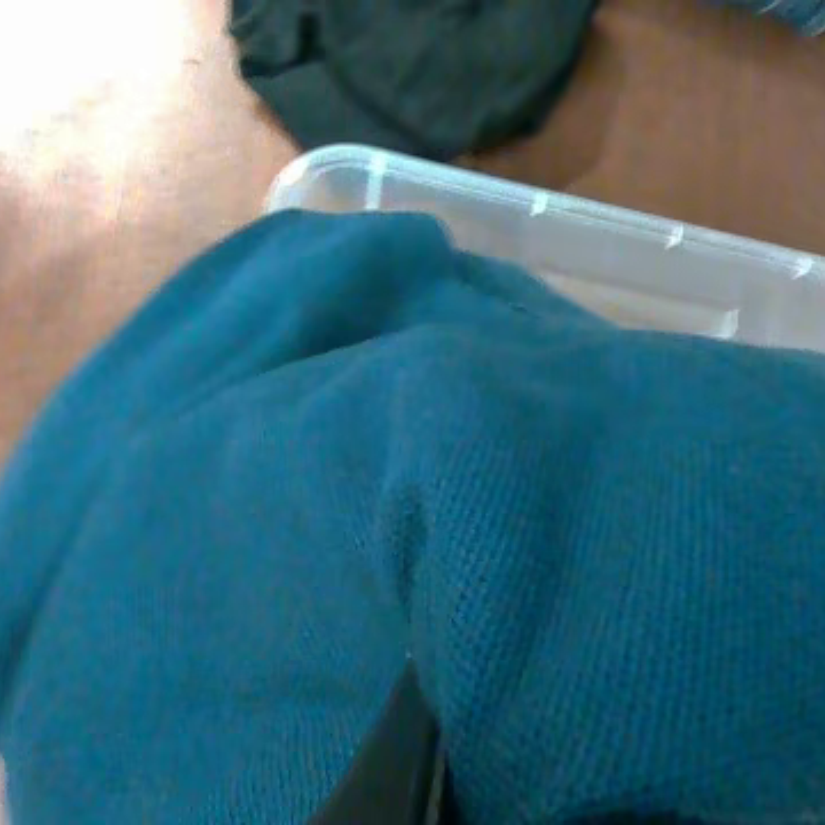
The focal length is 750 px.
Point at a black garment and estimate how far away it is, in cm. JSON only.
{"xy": [429, 79], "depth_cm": 37.3}
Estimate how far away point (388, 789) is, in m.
0.060
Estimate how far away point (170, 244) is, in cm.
36.9
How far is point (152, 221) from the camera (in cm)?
37.0
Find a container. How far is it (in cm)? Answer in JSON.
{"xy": [668, 276], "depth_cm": 29.3}
